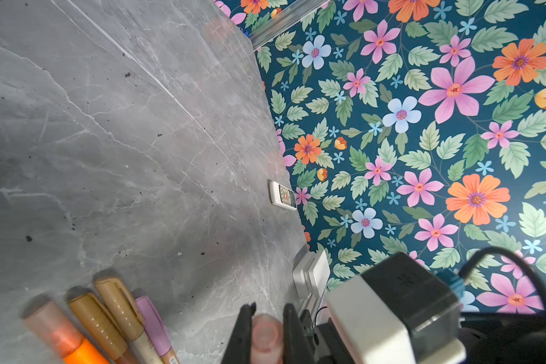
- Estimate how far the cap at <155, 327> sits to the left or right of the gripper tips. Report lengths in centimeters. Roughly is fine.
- 11 cm to the left
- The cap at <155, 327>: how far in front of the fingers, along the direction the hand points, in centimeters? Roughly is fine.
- 7 cm
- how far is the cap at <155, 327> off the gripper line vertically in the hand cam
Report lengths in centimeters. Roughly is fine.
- 11 cm down
